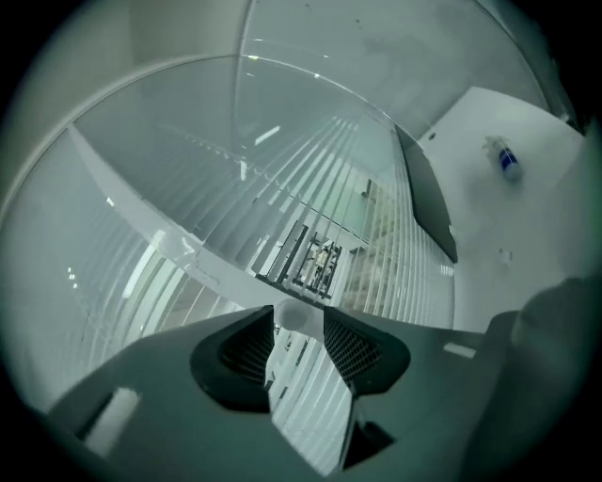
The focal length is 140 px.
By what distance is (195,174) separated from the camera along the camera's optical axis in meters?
0.153

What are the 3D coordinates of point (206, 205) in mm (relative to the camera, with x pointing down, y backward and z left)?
(-37, -144, 108)

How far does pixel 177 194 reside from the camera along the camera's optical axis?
13.5cm

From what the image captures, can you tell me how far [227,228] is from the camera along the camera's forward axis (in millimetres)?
142

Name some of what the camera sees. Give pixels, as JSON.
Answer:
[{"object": "wand", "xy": [299, 317]}]

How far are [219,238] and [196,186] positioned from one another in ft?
0.261

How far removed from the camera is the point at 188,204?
13.6 cm

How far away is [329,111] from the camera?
0.371 metres

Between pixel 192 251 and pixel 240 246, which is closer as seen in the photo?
pixel 192 251

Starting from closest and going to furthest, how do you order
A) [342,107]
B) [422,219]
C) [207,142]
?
[207,142], [422,219], [342,107]

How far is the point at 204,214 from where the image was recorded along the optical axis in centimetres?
13.9

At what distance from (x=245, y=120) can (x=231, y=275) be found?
0.959 feet

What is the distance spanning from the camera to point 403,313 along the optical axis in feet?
0.534

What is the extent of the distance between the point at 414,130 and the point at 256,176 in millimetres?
1155

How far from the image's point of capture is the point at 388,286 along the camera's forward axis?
174 millimetres

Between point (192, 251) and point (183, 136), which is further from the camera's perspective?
point (183, 136)

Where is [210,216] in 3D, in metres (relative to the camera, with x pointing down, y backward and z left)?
(-0.023, -0.140, 0.100)

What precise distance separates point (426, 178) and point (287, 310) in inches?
19.52
